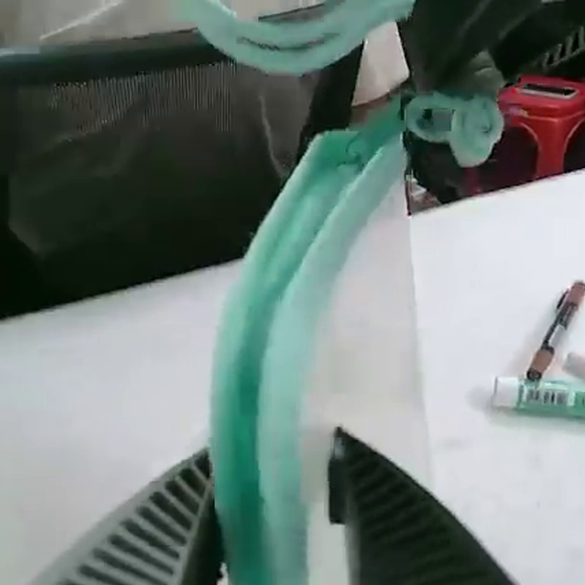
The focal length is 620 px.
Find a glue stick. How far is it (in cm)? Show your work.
Pixel: (567, 399)
Edge pixels: (570, 417), (574, 383)
Span in the image = sqrt((574 - 570)^2 + (417 - 383)^2) = 34 px
Physical span ≈ 1.8 cm
Depth = focal length * physical span / span in the image = 620 * 1.8 / 34 = 32.8 cm
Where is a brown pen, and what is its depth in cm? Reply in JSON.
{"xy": [573, 297], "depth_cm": 38.4}
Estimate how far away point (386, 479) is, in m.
0.116
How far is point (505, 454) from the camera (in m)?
0.311
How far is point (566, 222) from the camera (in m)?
0.460
